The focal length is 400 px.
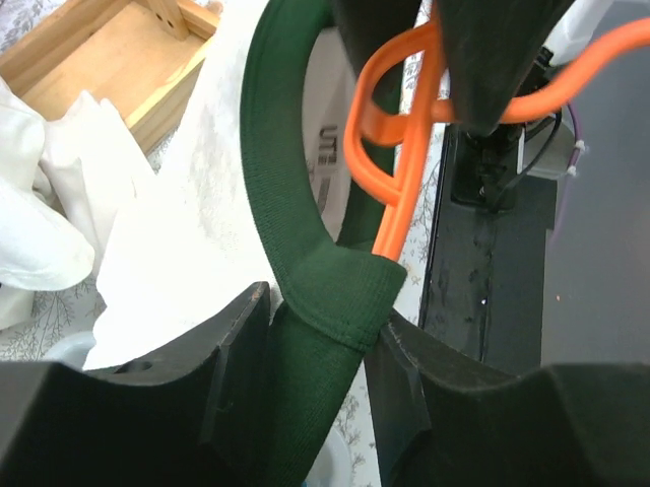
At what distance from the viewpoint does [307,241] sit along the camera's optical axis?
132 millimetres

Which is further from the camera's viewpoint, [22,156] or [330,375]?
[22,156]

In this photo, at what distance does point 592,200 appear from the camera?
17.61 inches

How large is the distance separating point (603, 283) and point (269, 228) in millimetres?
426

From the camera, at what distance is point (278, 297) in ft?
0.46

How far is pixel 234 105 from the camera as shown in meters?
0.16

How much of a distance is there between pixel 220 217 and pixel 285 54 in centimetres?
6.7

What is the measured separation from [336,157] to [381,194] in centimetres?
7.3

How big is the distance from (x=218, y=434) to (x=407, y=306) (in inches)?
14.40

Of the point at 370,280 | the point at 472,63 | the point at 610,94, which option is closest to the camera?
the point at 472,63

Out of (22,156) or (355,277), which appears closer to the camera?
(355,277)

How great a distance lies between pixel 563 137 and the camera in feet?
1.55

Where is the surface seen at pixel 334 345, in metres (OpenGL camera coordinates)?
(0.005, -0.028, -0.114)

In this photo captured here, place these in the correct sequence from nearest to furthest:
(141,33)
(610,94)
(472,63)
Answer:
(472,63), (610,94), (141,33)

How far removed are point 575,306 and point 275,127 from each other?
40.1cm

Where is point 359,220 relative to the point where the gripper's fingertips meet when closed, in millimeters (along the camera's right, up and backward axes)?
(20, 30, -29)

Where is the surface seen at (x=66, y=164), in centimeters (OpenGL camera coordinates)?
(-26.4, 8.7, -41.5)

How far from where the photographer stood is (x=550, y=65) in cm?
34.0

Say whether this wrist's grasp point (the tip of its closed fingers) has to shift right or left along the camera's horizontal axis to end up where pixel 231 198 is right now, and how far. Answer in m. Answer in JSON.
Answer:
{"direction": "left", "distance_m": 0.033}

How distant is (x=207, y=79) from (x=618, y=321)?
448 mm

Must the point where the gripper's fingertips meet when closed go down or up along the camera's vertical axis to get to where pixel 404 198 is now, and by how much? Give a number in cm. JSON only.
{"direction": "up", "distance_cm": 3.2}

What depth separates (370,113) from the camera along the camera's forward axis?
4.87 inches

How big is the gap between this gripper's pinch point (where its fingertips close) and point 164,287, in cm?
6.2

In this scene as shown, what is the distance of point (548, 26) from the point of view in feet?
0.31

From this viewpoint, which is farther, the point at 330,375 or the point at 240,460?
the point at 330,375

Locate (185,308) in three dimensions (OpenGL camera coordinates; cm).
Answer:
(-5.1, -2.4, -15.5)

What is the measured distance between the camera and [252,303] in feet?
0.39
